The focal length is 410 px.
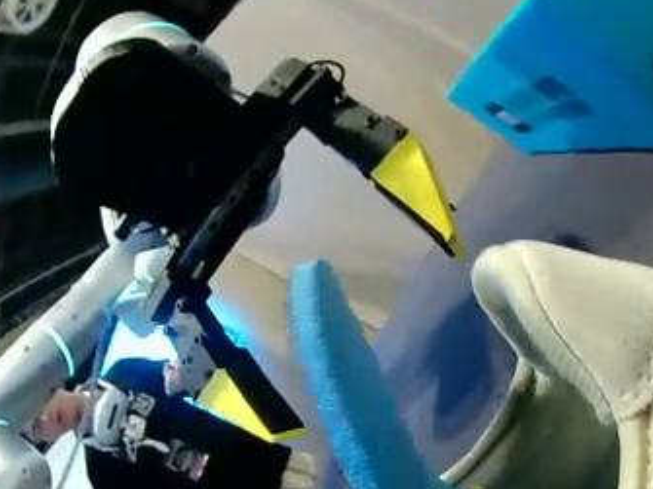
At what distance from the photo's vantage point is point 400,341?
63.8 centimetres

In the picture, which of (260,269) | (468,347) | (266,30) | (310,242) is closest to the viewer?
(468,347)

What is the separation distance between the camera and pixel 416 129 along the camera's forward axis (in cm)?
156.3

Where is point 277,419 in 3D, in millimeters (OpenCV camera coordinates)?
(-20, 62, 139)

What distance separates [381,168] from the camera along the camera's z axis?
0.430 ft

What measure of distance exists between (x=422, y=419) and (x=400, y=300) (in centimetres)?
44.4

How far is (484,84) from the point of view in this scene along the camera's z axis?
37.4cm

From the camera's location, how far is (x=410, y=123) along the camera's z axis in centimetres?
156.3

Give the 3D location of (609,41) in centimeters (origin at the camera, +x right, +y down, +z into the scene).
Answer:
(14.4, -12.8, 17.4)

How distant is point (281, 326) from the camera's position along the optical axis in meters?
2.069

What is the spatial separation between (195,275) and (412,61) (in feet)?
5.203

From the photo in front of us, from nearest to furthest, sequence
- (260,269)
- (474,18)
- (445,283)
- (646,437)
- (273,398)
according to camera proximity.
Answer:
(646,437)
(273,398)
(445,283)
(474,18)
(260,269)

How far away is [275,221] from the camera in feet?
6.103

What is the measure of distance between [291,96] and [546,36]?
165 millimetres

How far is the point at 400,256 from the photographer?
180.5cm

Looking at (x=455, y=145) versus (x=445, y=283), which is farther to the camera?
(x=455, y=145)

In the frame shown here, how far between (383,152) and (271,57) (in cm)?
165.3

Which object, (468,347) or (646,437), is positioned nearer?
(646,437)

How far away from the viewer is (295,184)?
68.34 inches

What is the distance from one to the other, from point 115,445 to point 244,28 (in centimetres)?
156.5

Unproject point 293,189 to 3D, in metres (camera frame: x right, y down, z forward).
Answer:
(-0.147, -0.235, 1.754)

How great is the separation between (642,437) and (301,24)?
179.2 centimetres

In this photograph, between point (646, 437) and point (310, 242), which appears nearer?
point (646, 437)
